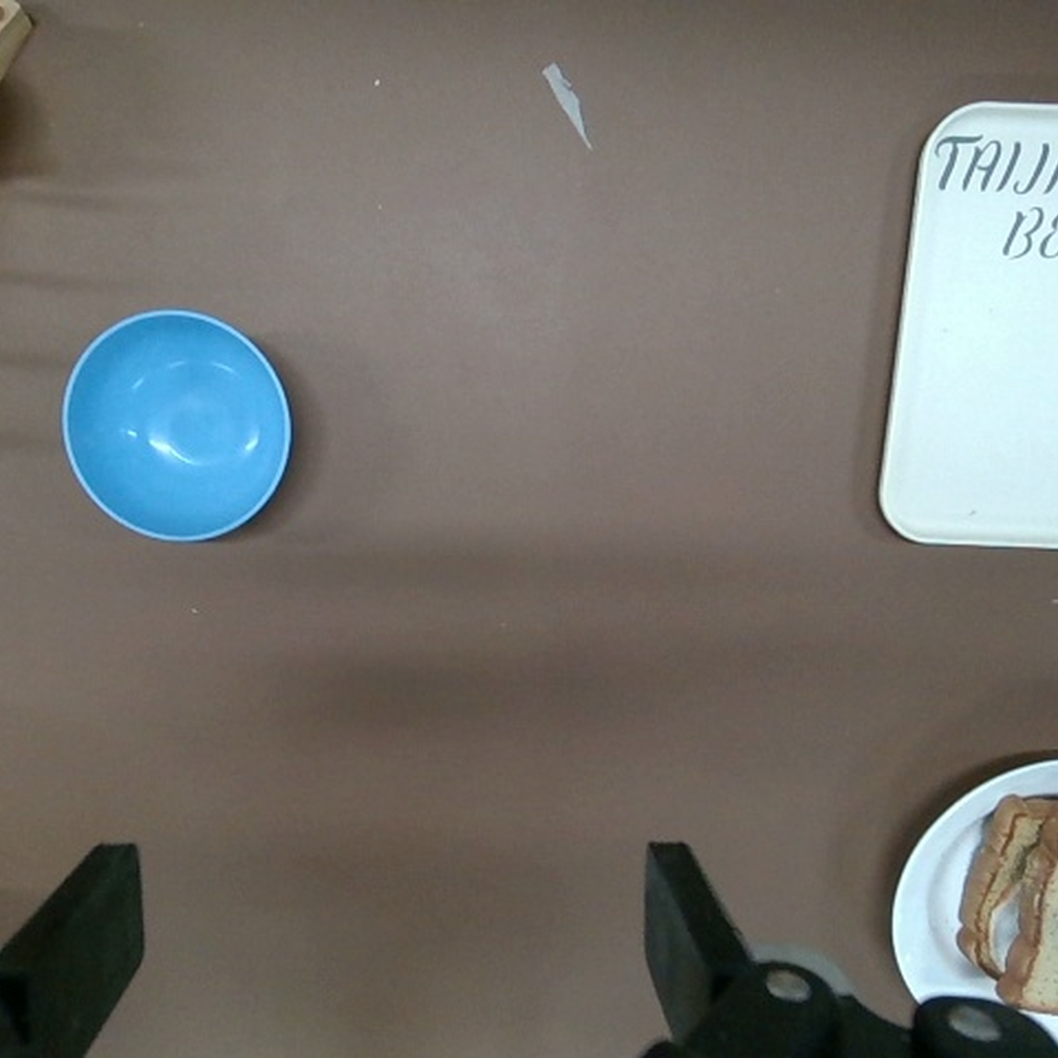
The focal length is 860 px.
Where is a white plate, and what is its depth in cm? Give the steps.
Pixel: (1019, 424)
Edges: (1013, 104), (1013, 545)
Size in pixels = 545 − 104 = 441 px
Physical size ≈ 26.4 cm
Depth = focal length × physical size / size in pixels = 860 × 26.4 / 441 = 51.5 cm
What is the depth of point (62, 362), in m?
0.539
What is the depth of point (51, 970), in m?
0.117
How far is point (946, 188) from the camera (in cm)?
50.4
